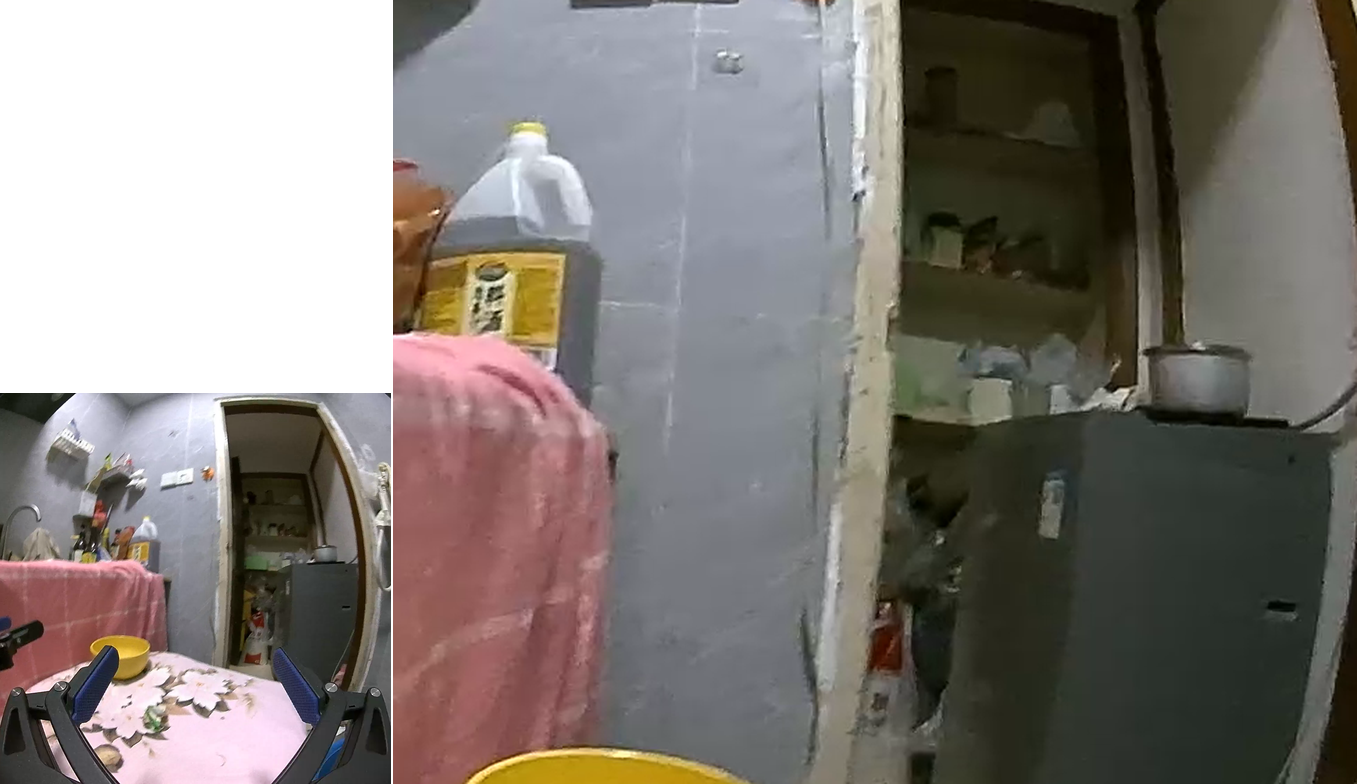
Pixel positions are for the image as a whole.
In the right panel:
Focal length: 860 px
What's the z-distance of the doorway at (x=1112, y=333) from the camera, in cm? Answer in a sentence.
In camera coordinates, the doorway at (x=1112, y=333) has a depth of 215.0 centimetres.

Is the gap between the camera and the grey cabinet at (x=1124, y=639) smaller than 300 centimetres? Write 1 for yes and 0 for no.
1

Which has more distance from the camera: the point at (x=495, y=628) or the point at (x=1223, y=88)? Answer in a sentence.
Looking at the point at (x=1223, y=88) and the point at (x=495, y=628), the one further back is the point at (x=1223, y=88).

The grey cabinet at (x=1124, y=639) from the doorway at (x=1112, y=333), distance, in cm? Answer in a sentence.
From the grey cabinet at (x=1124, y=639) to the doorway at (x=1112, y=333) it is 112.1 centimetres.

